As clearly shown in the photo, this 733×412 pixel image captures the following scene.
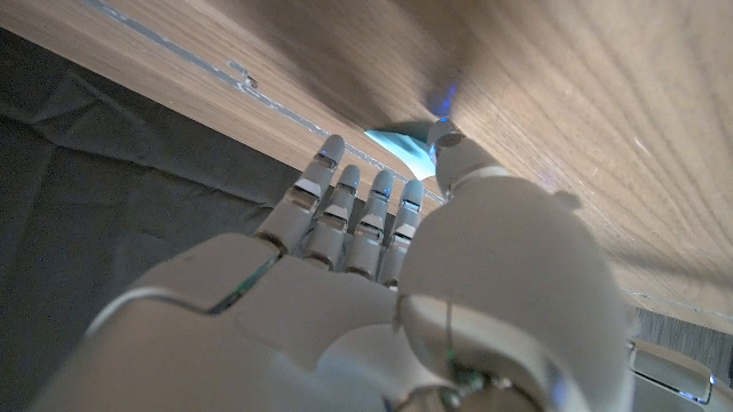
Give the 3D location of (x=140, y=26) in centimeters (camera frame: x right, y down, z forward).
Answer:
(-15.4, -11.6, 17.0)

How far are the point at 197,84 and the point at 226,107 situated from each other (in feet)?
0.111

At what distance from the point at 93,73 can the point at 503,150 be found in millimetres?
522

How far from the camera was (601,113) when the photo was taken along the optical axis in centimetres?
9.8

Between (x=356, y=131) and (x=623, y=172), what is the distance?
16.2 centimetres

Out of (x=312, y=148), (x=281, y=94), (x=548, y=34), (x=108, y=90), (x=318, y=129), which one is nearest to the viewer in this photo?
(x=548, y=34)

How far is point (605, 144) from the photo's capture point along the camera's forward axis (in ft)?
0.369

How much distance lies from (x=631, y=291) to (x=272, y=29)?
58.8cm

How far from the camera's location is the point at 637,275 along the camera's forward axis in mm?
304

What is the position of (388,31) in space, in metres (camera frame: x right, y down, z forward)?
(0.007, -0.065, 0.097)

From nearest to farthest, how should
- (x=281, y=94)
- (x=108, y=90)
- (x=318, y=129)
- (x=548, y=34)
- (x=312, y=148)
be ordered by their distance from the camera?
(x=548, y=34) < (x=281, y=94) < (x=318, y=129) < (x=312, y=148) < (x=108, y=90)

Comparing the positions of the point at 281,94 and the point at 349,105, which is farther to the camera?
the point at 281,94

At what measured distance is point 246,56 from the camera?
154mm

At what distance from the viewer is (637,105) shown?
8.9cm

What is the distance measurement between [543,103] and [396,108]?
72 millimetres

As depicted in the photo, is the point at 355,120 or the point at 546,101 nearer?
the point at 546,101

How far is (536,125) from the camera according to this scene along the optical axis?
11.7cm

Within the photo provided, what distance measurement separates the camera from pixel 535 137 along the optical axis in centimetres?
12.7

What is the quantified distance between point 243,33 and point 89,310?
1.533 ft

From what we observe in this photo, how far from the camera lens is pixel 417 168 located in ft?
0.727

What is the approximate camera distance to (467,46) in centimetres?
9.1

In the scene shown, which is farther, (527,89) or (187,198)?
(187,198)

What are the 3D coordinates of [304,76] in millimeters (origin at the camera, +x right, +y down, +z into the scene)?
(-40, -76, 151)
